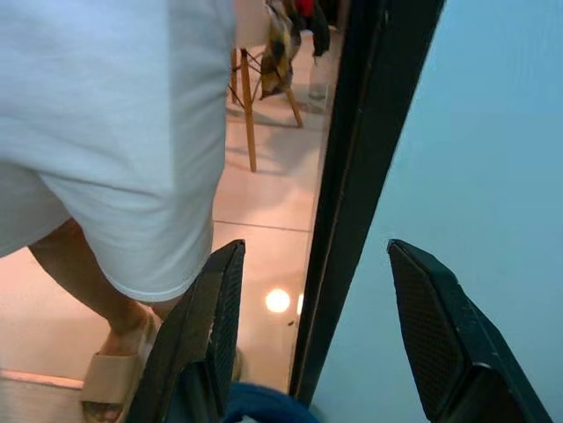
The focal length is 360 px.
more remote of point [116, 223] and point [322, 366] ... Point [322, 366]
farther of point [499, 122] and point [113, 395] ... Point [113, 395]
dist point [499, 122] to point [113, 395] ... 86.7 cm
